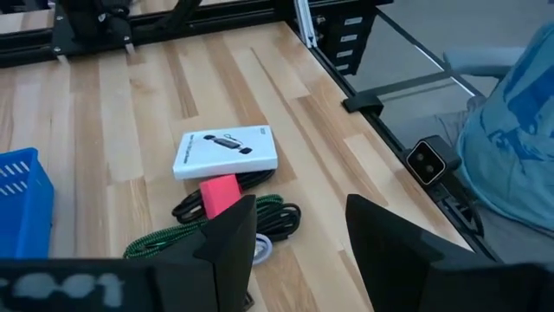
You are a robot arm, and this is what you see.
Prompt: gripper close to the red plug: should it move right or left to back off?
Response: right

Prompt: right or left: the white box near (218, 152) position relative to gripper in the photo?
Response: left

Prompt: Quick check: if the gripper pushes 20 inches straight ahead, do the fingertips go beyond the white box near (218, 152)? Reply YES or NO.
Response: YES

